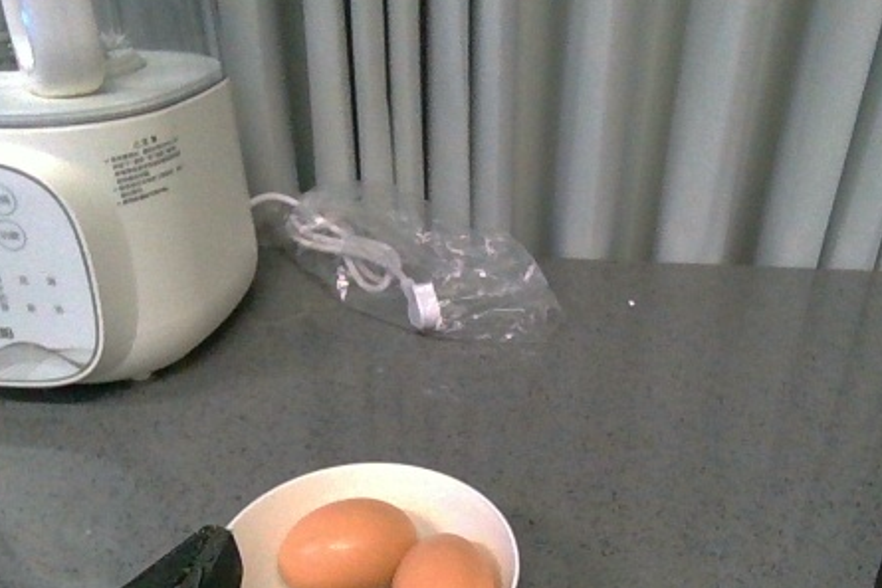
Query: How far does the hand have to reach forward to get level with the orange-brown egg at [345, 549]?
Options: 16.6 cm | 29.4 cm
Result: 16.6 cm
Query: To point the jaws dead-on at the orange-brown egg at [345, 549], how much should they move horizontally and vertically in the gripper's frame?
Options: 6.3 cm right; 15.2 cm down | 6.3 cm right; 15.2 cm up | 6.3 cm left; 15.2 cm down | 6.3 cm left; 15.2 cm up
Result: 6.3 cm left; 15.2 cm down
